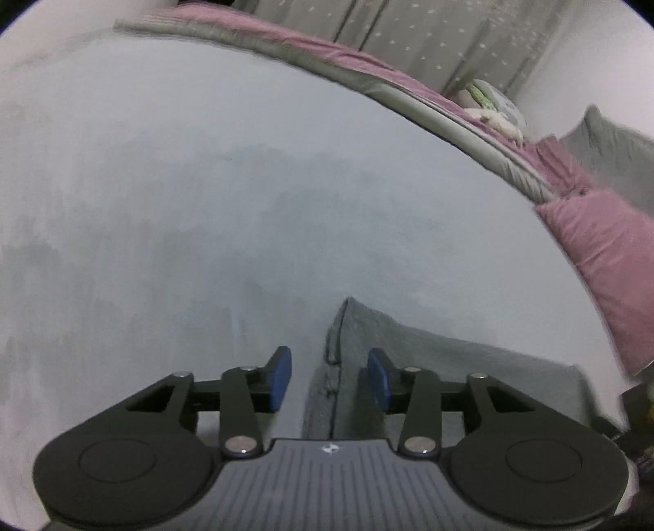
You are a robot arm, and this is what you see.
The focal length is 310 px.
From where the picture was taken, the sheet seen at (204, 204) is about 23.3 cm away.
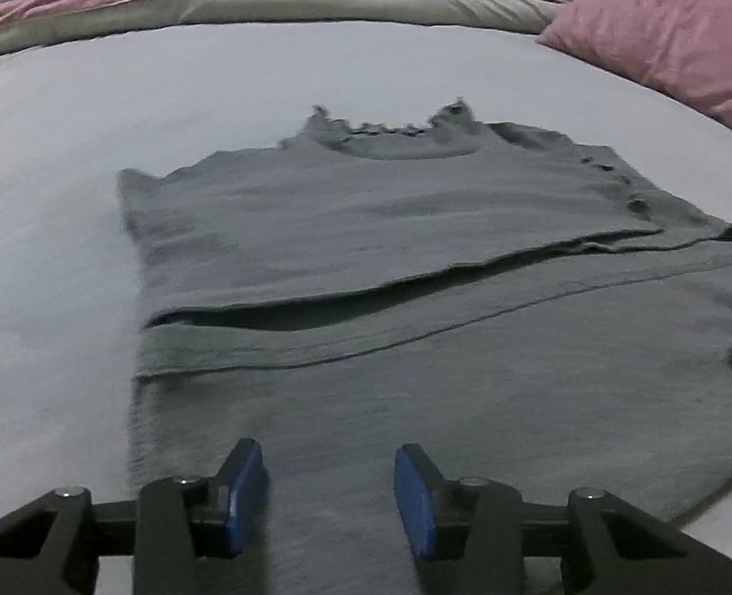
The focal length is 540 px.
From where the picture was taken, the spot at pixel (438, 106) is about 47.0 cm away.
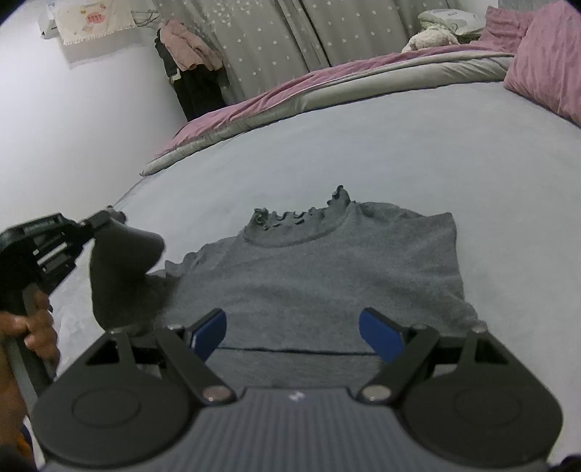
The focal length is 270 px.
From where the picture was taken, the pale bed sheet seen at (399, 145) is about 40.3 cm away.
